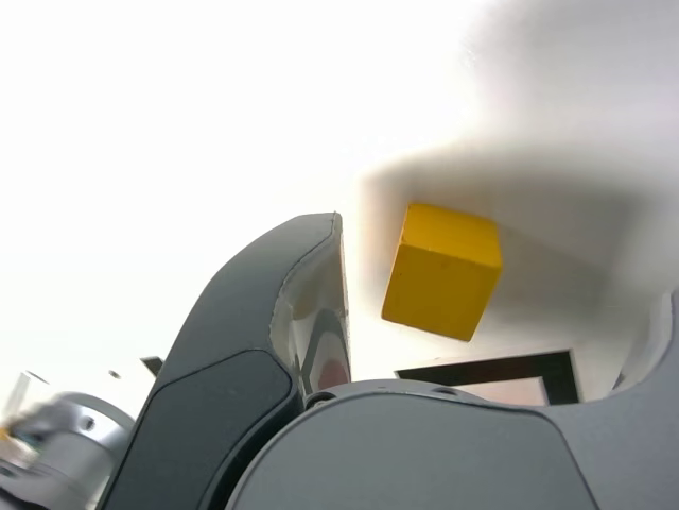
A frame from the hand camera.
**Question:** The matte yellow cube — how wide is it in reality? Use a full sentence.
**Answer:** The width across the matte yellow cube works out to 4.0 centimetres.

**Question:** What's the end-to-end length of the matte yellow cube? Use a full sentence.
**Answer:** At full length, the matte yellow cube measures close to 5.6 centimetres.

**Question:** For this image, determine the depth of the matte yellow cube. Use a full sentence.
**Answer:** The camera depth at the matte yellow cube is 16.3 centimetres.

